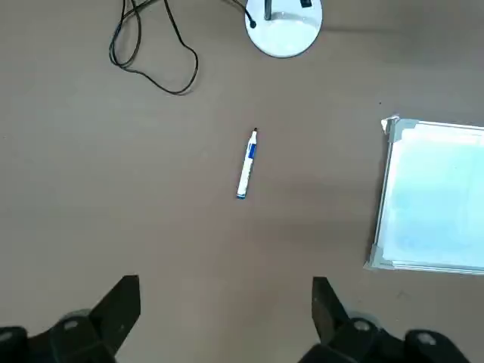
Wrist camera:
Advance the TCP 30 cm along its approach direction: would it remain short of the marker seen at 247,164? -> yes
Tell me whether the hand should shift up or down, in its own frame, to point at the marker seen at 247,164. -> up
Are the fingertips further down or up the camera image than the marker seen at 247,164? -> down
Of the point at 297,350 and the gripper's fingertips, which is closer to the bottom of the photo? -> the point at 297,350
